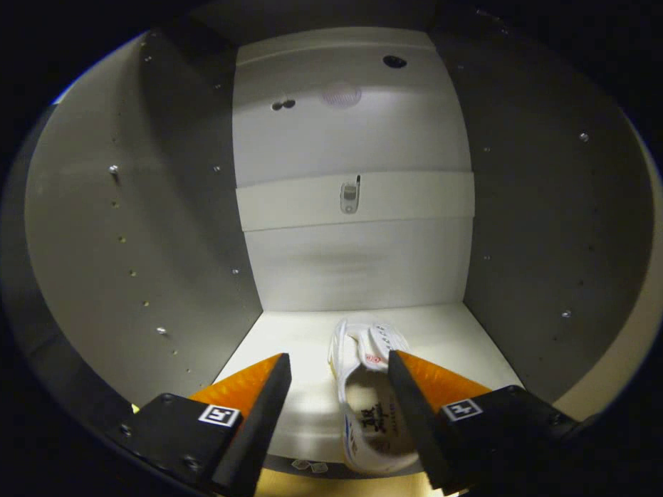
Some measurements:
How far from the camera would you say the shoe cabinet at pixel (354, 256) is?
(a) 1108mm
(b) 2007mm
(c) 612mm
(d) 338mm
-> d
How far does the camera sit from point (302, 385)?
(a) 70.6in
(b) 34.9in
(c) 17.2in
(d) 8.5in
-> d
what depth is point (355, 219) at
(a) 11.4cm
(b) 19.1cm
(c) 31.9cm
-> c
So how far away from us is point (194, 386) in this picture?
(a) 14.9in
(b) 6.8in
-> b
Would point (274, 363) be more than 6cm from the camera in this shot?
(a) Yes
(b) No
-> a
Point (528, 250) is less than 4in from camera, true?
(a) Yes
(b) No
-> b
